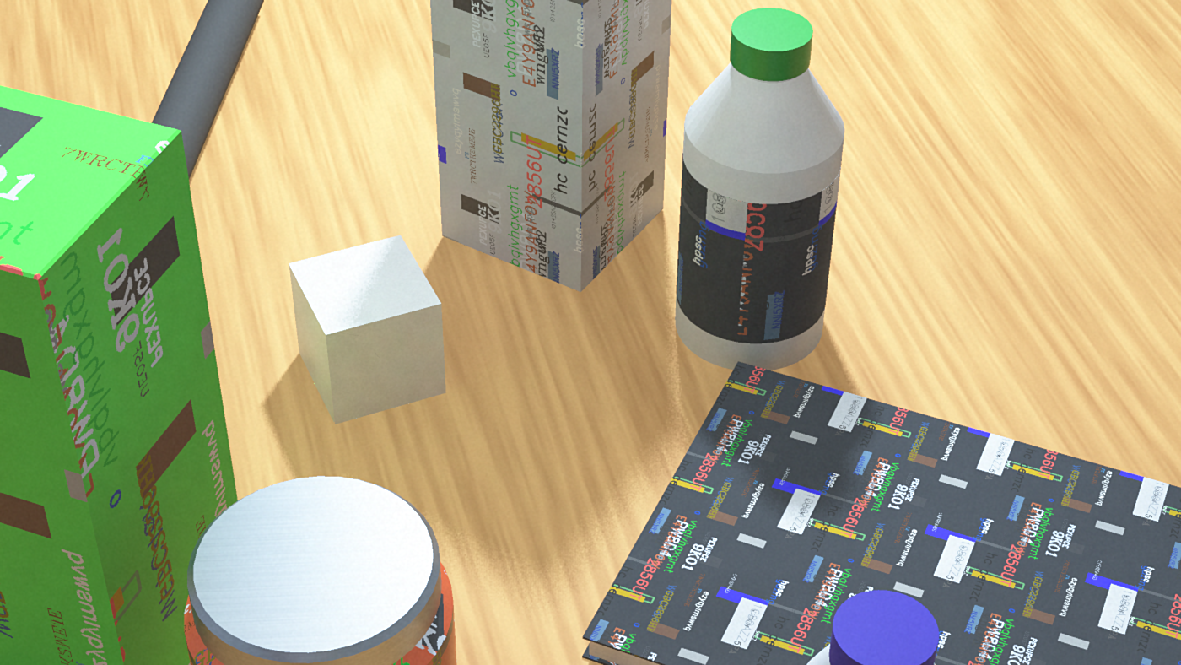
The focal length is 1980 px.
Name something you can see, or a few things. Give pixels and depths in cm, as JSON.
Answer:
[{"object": "bottle", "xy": [758, 200], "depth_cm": 74.2}]

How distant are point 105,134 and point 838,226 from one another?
390 millimetres

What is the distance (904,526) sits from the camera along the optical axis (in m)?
0.718

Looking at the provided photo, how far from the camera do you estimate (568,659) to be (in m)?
0.684

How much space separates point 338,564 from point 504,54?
0.924ft

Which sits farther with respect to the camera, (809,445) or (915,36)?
(915,36)

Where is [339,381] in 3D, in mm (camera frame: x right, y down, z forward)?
(-96, 19, 759)

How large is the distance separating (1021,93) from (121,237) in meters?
0.527

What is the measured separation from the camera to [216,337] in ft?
2.658

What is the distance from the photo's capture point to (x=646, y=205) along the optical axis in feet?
2.823

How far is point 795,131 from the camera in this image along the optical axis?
28.84 inches

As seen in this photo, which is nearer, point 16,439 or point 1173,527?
point 16,439

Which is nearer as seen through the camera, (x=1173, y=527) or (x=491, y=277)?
(x=1173, y=527)

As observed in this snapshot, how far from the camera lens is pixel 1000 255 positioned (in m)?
0.856

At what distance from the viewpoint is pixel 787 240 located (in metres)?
0.755

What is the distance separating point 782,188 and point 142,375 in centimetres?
26.2

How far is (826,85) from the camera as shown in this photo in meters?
0.954

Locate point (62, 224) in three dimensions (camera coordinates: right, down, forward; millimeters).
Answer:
(-143, -29, 537)
